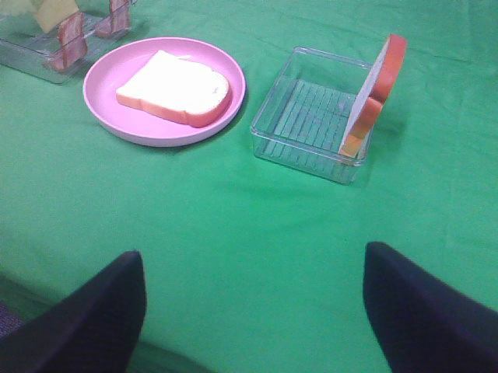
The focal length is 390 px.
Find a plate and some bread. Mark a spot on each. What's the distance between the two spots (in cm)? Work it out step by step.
Plate: at (135, 126), depth ≈ 48.8 cm
Bread: at (177, 89), depth ≈ 50.0 cm
Difference in the image plane ≈ 6.9 cm
Depth difference = 50.0 − 48.8 = 1.2 cm
Total distance = √(difference in the image plane² + depth difference²) = √(6.9² + 1.2²) = 7.0 cm
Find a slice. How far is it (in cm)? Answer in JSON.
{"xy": [377, 85], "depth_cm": 39.5}
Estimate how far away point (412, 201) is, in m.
0.440
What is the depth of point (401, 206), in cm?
43.5
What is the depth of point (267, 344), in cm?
33.1
